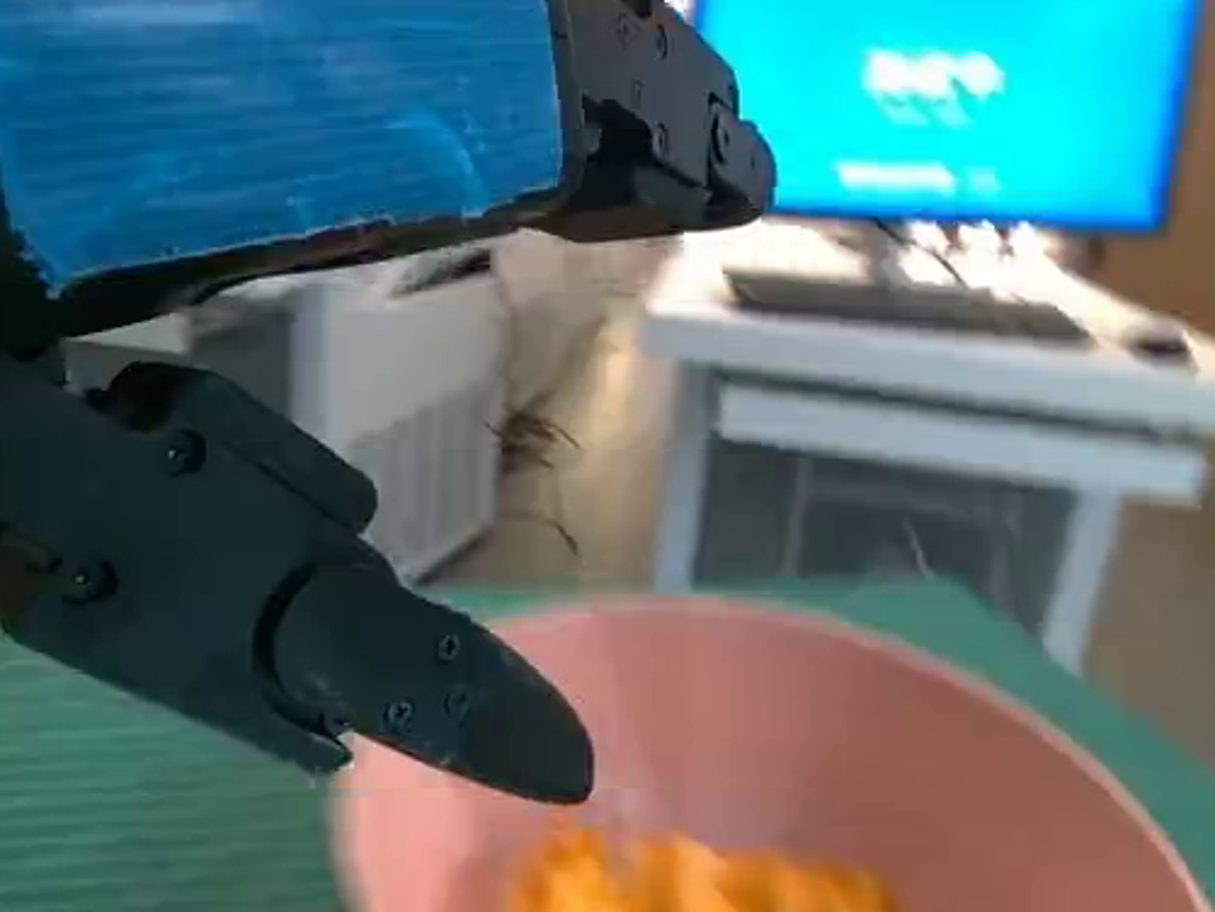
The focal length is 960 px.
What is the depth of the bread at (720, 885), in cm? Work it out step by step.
Real size ≈ 9.7 cm
Endpoints: (512, 885), (881, 885)
Size in the image = 881 − 512 = 369 px
Depth = focal length × real size ÷ size in the image = 960 × 9.7 ÷ 369 = 25.2 cm
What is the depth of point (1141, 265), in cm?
381.7
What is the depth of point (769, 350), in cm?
105.6
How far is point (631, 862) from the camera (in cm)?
25.1
